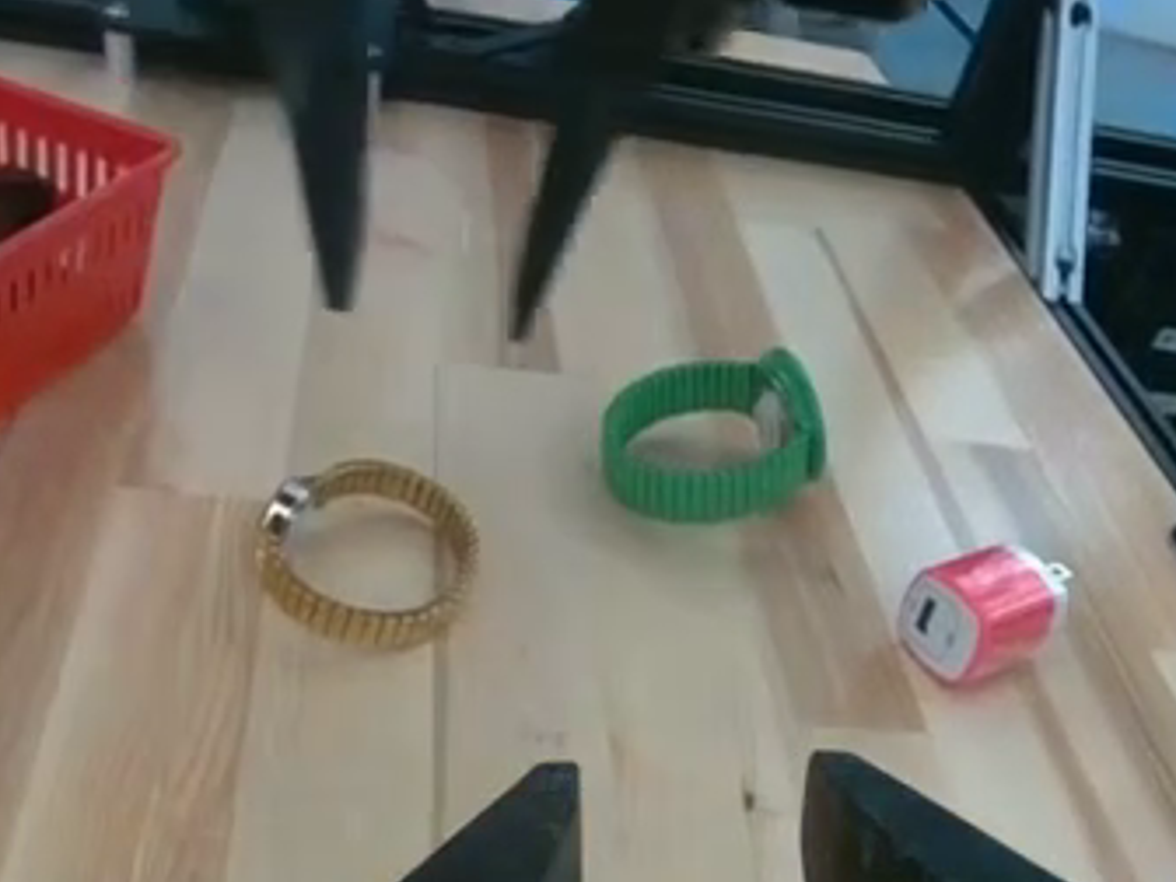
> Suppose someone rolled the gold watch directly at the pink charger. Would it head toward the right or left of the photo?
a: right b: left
a
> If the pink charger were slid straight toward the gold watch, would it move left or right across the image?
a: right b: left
b
